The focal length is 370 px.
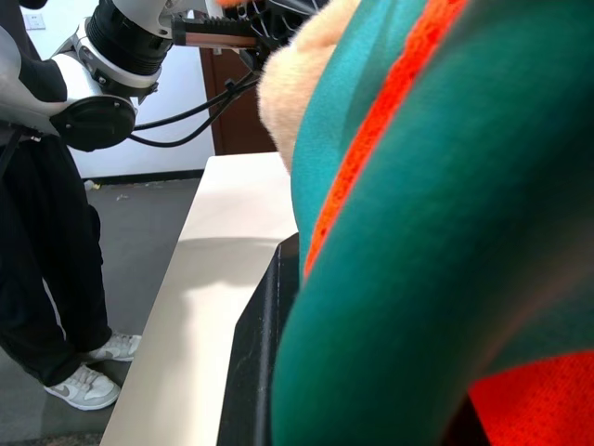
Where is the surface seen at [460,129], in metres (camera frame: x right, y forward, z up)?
(0.019, 0.042, 0.011)

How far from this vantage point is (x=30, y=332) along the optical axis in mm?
854

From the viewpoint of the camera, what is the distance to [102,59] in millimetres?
279

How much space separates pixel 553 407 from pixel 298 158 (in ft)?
0.204

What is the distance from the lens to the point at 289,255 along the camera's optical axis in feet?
0.257

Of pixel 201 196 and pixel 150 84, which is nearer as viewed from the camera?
pixel 150 84

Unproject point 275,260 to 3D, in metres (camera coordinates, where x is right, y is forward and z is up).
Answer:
(-0.004, 0.078, -0.008)

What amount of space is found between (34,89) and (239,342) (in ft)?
1.001

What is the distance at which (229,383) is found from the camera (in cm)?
6.6

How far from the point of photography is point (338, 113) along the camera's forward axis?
0.063m

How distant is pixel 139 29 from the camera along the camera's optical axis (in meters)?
0.266

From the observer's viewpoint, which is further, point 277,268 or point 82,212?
point 82,212

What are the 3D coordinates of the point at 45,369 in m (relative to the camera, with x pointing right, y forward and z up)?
(-0.613, 0.901, -0.365)

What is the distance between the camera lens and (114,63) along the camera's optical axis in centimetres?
28.1

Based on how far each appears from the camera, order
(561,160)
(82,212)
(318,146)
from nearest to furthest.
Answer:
(561,160) < (318,146) < (82,212)

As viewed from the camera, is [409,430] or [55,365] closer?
[409,430]

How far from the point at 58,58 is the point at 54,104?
0.039 m

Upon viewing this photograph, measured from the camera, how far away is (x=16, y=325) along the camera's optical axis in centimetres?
83.4

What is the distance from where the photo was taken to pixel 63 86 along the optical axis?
287 millimetres

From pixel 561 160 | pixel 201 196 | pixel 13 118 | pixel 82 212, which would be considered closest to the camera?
pixel 561 160

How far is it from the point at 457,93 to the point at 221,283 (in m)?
0.349

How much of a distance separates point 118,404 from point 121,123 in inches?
8.90

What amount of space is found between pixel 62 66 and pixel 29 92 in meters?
0.033
